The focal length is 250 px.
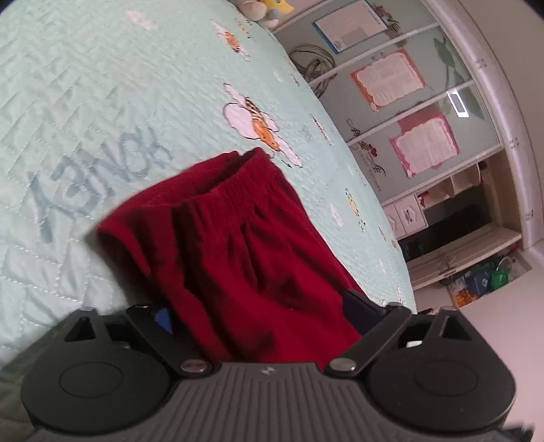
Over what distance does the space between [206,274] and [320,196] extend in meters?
0.369

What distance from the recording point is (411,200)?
2.268 metres

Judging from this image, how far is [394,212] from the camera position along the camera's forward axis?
238.2 cm

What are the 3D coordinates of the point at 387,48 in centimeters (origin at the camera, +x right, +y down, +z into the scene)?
(114.6, -175.9, 175.5)

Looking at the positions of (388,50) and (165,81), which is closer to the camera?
(165,81)

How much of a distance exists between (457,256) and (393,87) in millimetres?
2118

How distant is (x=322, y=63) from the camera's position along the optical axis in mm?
2032

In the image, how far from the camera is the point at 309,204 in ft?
1.257

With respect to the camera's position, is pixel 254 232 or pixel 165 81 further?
pixel 165 81

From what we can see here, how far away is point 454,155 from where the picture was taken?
75.98 inches

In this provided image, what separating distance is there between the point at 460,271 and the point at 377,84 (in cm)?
231.4

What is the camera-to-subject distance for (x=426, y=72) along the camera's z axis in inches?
67.81

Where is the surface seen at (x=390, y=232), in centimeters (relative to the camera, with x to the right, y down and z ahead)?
(72.4, 0.9, 137.9)

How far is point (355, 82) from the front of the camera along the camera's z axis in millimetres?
2025

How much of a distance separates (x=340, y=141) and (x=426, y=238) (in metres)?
4.355

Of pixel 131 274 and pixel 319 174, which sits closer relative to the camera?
pixel 131 274

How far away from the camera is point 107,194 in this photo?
118 mm
